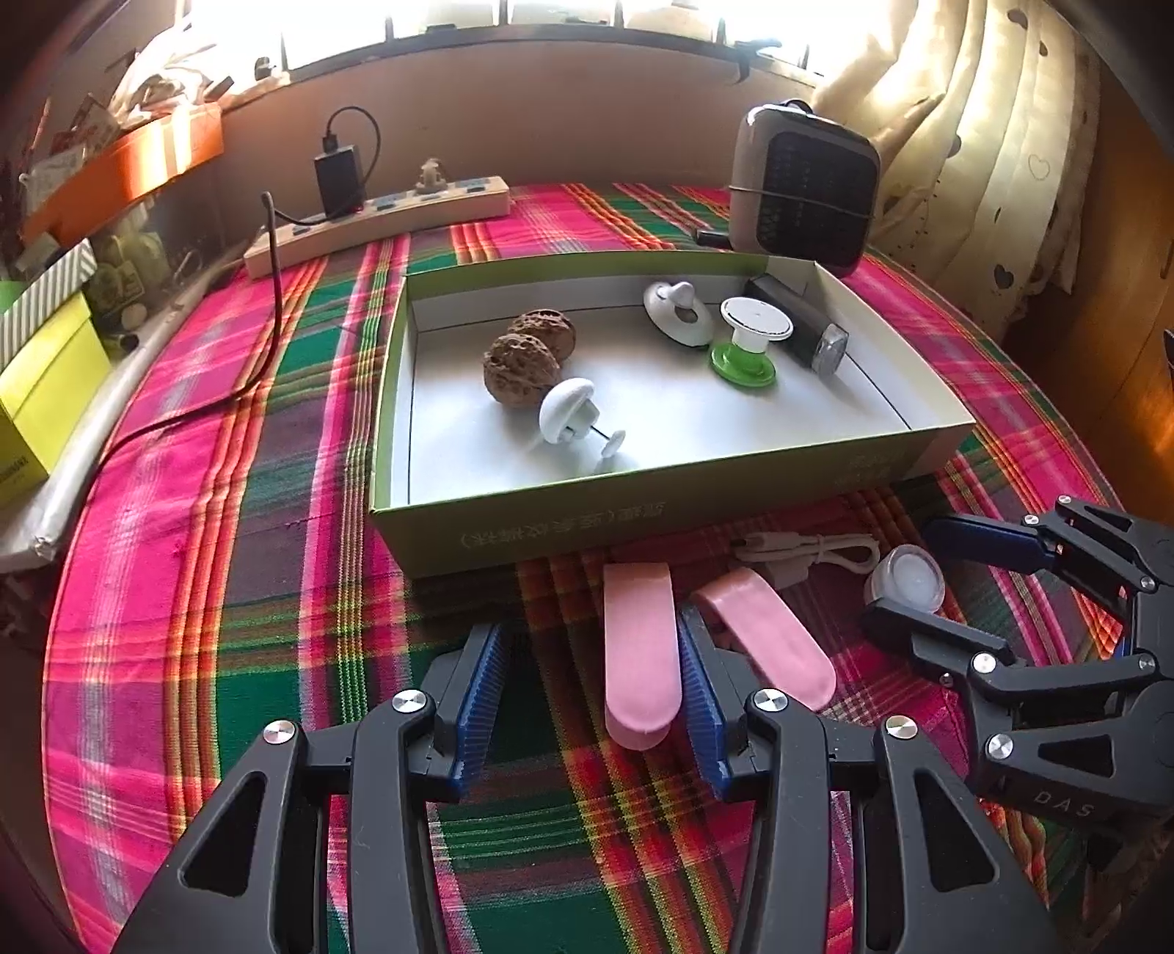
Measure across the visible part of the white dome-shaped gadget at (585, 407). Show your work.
Physical size: about 2.0 cm
Opposite edges: (577, 439), (593, 382)
Size in the image = sqrt((593 - 577)^2 + (439 - 382)^2) = 59 px
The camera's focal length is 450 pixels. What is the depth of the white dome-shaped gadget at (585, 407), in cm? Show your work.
Distance = focal length * physical size / size in the image = 450 * 2.0 / 59 = 15.3 cm
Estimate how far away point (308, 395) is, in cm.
18.5
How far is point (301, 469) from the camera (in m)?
0.159
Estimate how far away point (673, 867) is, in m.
0.086
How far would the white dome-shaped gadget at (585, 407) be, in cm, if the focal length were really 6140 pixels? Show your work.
Distance = focal length * physical size / size in the image = 6140 * 2.0 / 59 = 208.1 cm
